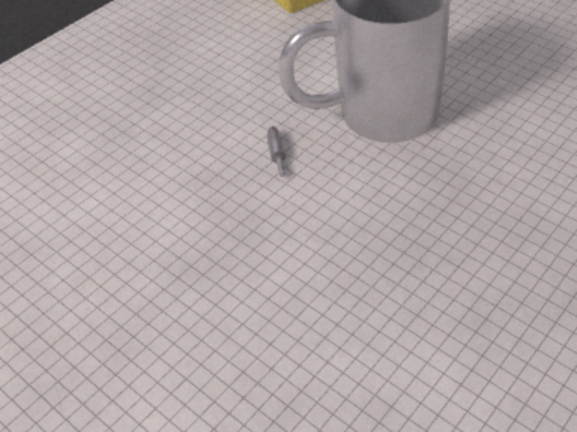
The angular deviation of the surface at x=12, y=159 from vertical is 90°.
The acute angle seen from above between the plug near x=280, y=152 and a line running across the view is 81°.
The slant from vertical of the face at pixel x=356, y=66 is 1°.
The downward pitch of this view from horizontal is 48°.
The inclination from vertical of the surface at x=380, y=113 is 3°.
